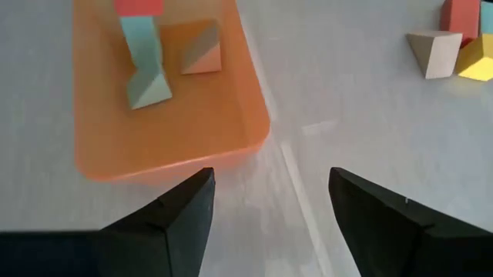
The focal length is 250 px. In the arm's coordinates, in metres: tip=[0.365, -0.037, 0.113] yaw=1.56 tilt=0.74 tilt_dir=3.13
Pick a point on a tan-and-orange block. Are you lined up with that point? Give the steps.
Tan-and-orange block: pixel (201, 48)
Going straight down, the gripper lands at: (258, 210)
Offset right in the image: about -0.052 m
Offset up in the image: about 0.142 m
Image right, in the arm's axes = (cos(yaw), sin(yaw)) = (cos(1.56), sin(1.56)) = (0.011, 1.000)
Image up, in the arm's axes = (-sin(yaw), cos(yaw)) = (-1.000, 0.011)
Move = offset right * image right + offset up * image up = -0.052 * (0.011, 1.000) + 0.142 * (-1.000, 0.011) = (-0.143, -0.050) m
New position = tip + move = (0.365, -0.037) + (-0.143, -0.050) = (0.222, -0.087) m
Distance to move = sqrt((-0.143)^2 + (-0.050)^2) = 0.151 m
Lined up (within 0.02 m)? 0.151 >= 0.02, so no
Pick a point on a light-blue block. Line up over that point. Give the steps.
Light-blue block: pixel (144, 55)
Going straight down, the gripper lands at: (258, 210)
Offset right in the image: about -0.111 m
Offset up in the image: about 0.145 m
Image right, in the arm's axes = (cos(yaw), sin(yaw)) = (cos(1.56), sin(1.56)) = (0.011, 1.000)
Image up, in the arm's axes = (-sin(yaw), cos(yaw)) = (-1.000, 0.011)
Move = offset right * image right + offset up * image up = -0.111 * (0.011, 1.000) + 0.145 * (-1.000, 0.011) = (-0.146, -0.109) m
New position = tip + move = (0.365, -0.037) + (-0.146, -0.109) = (0.219, -0.146) m
Distance to move = sqrt((-0.146)^2 + (-0.109)^2) = 0.182 m
Already lined up (within 0.02 m)? 0.182 >= 0.02, so no
